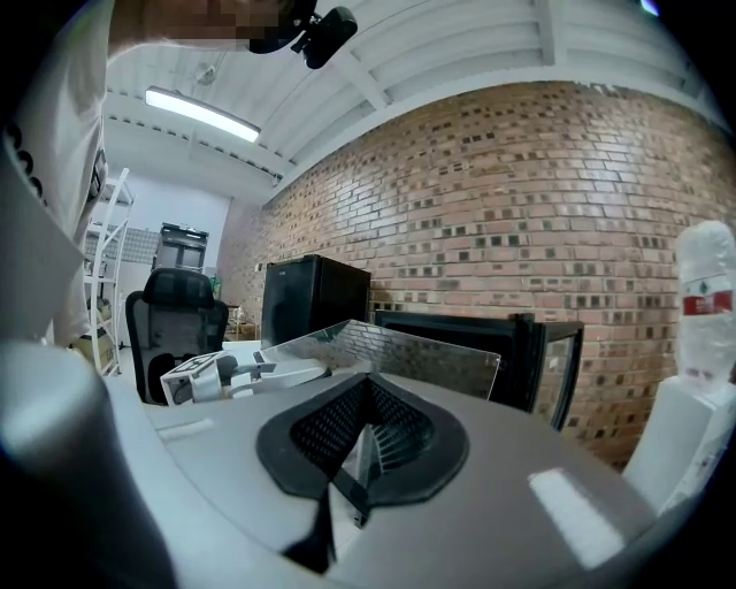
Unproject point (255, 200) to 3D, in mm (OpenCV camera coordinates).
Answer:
(-1867, -1471, 2388)

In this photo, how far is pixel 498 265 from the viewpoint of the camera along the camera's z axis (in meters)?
0.587

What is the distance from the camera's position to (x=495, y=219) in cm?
60.1

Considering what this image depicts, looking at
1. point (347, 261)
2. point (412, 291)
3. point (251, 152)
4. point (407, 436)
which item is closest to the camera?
point (407, 436)

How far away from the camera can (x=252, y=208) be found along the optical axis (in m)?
2.904

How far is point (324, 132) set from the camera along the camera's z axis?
153.2 centimetres

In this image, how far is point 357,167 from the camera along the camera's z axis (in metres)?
1.136

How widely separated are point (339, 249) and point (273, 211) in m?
1.649

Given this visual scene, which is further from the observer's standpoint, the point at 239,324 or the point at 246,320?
the point at 246,320

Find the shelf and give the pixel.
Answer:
[106,259]

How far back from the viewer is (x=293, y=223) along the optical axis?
161.1cm

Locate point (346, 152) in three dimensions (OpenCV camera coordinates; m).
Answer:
(-0.189, -1.166, 1.244)

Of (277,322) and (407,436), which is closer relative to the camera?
(407,436)

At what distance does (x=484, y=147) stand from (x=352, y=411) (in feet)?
3.594

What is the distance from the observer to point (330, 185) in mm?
1305

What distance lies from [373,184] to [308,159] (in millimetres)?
1251

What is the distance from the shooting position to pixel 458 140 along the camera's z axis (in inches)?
27.40

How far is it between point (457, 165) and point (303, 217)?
4.366 feet
